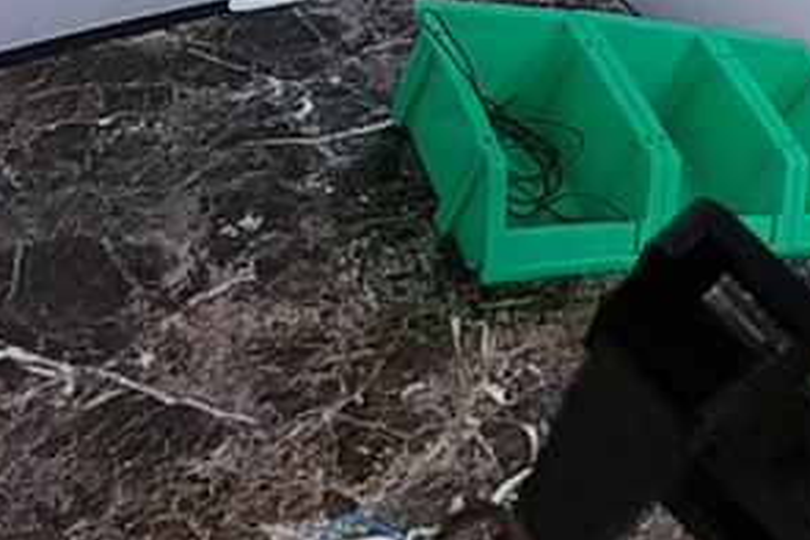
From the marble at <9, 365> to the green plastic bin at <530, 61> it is 38.2 centimeters.
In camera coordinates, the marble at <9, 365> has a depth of 40.9 centimeters.
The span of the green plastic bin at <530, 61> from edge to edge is 15.5 centimeters.
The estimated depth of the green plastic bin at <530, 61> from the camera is 61.8 centimeters.
